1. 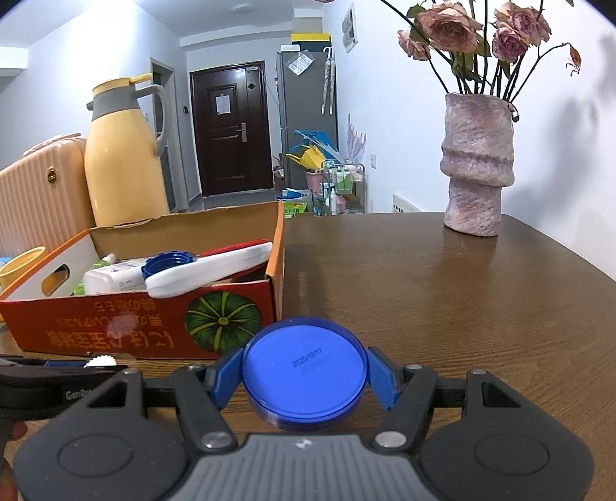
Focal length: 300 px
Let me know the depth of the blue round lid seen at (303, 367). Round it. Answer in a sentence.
The blue round lid seen at (303, 367) is at a depth of 13 cm.
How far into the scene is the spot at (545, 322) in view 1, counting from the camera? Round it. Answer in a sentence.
The spot at (545, 322) in view 1 sits 23 cm from the camera.
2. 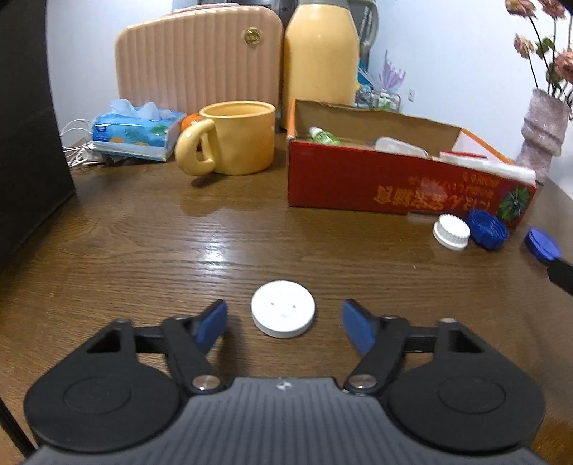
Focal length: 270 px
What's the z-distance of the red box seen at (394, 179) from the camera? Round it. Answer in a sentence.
The distance between the camera and the red box seen at (394, 179) comes out to 24 cm.
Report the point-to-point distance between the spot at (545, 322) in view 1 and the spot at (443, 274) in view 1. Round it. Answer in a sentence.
The distance of the spot at (545, 322) in view 1 from the spot at (443, 274) in view 1 is about 14 cm.
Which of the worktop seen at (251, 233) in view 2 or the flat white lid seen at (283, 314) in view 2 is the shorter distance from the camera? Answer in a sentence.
Of the worktop seen at (251, 233) in view 2 and the flat white lid seen at (283, 314) in view 2, nearest the camera position is the flat white lid.
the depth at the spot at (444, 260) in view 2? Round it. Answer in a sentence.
The spot at (444, 260) in view 2 appears at a camera distance of 22 cm.
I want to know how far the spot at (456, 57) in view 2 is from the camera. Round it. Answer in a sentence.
The camera depth at the spot at (456, 57) in view 2 is 95 cm.
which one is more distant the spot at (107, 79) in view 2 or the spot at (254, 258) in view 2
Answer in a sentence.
Between the spot at (107, 79) in view 2 and the spot at (254, 258) in view 2, the one lying at greater depth is the spot at (107, 79) in view 2.
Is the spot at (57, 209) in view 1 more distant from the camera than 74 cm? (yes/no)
No.
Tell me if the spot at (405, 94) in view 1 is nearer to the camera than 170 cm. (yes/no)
Yes.
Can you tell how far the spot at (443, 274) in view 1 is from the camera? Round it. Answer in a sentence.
The spot at (443, 274) in view 1 sits 33 cm from the camera.
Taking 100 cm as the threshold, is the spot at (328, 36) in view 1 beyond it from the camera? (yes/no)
Yes.
